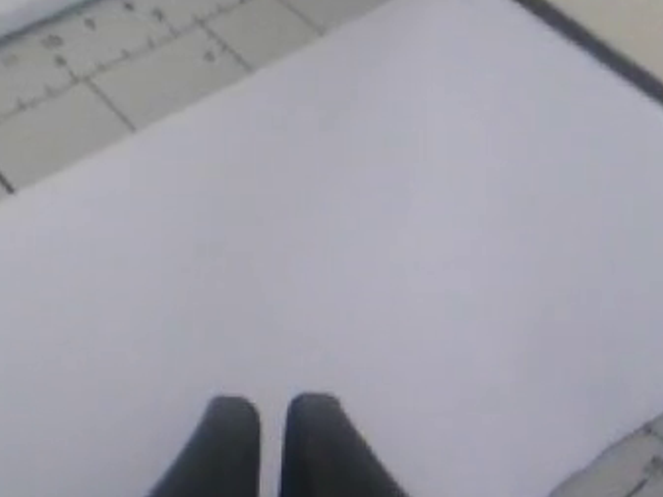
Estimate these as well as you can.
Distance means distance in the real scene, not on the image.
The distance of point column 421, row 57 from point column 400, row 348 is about 0.07 m.
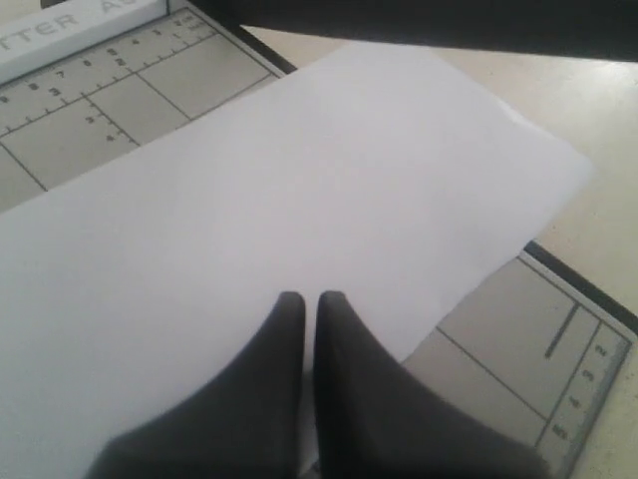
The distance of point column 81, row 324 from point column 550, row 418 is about 0.12 m.
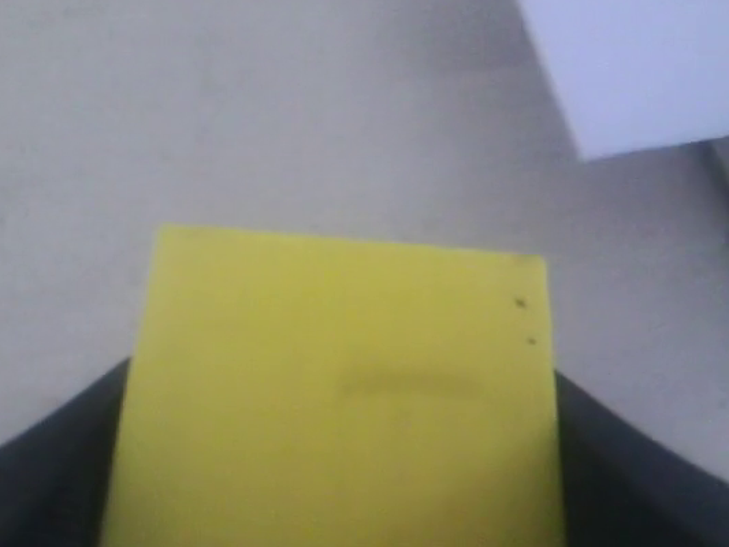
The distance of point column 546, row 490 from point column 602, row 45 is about 0.13 m.
